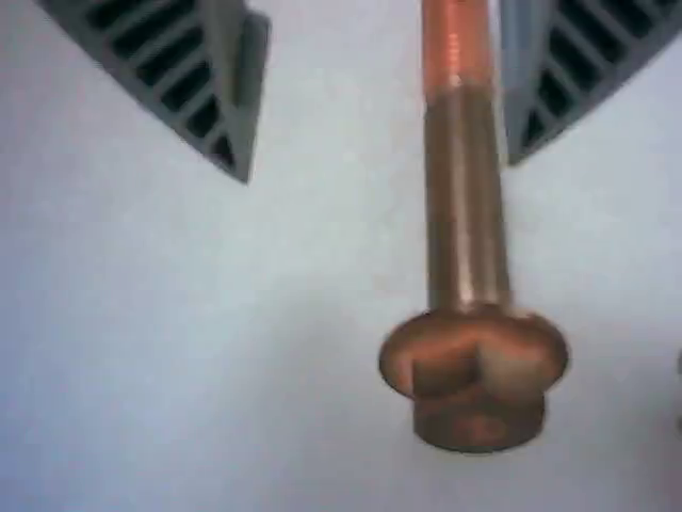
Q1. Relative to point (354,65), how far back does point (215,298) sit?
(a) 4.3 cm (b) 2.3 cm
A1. a

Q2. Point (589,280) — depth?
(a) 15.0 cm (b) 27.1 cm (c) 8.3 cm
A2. a

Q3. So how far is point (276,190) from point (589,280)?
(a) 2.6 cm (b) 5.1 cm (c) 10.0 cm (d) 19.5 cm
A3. c

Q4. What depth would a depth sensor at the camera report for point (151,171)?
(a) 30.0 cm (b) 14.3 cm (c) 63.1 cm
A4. b

